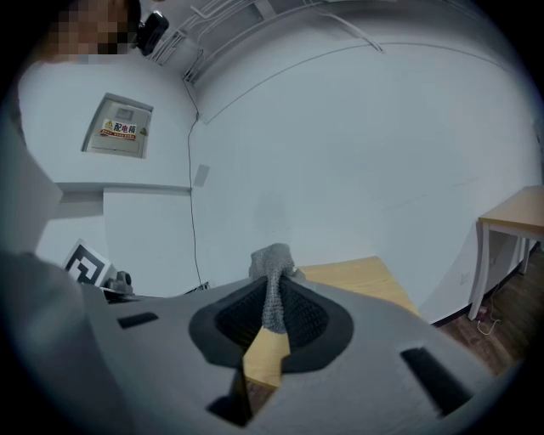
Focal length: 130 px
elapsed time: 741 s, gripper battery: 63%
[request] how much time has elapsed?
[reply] 741 s
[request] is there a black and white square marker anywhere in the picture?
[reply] yes, there's one at the lower left.
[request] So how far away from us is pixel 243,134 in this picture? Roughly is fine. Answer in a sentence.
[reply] The image puts pixel 243,134 at a depth of 84 centimetres.
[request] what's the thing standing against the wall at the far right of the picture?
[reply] a table with a wooden top
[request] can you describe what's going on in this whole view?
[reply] it's a wide fisheye view of a room with plain white walls, wooden furniture and a dark wood-look floor. a pale gripper with black pads fills the bottom of the view, with a bit of grey fabric at its tip. there's a panel with a warning label on the left wall and some pipes up near the ceiling.
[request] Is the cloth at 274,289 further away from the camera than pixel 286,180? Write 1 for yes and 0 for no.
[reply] 0
